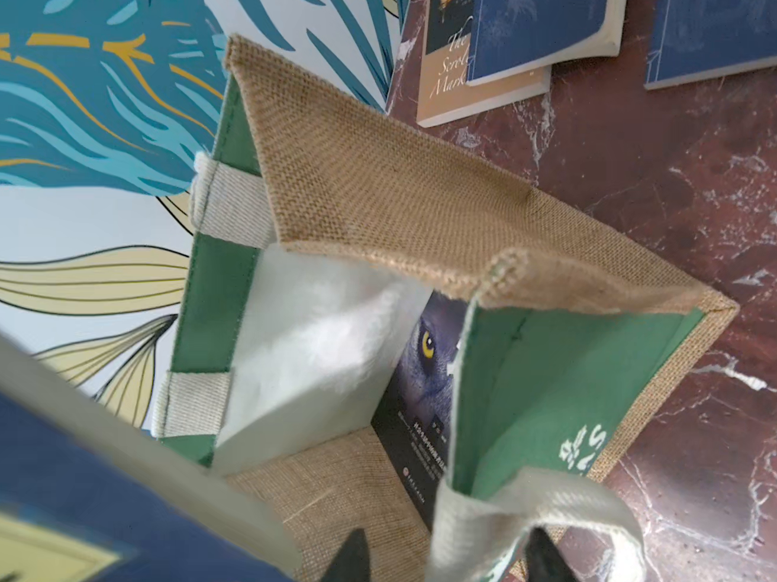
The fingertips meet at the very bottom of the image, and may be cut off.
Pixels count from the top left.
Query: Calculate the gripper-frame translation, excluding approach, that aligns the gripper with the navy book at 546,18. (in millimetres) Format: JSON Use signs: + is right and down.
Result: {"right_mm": 76, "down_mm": -146}
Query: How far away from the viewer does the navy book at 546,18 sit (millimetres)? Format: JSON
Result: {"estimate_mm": 306}
